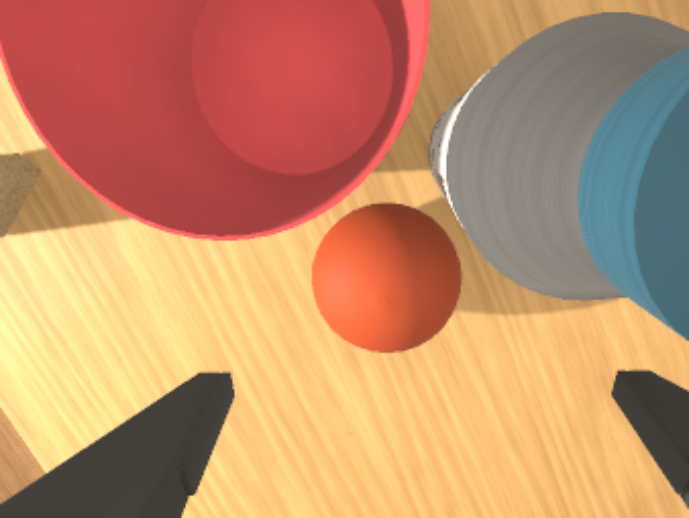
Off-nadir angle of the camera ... 16°
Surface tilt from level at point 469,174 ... 69°
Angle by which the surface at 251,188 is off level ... 81°
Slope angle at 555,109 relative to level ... 69°
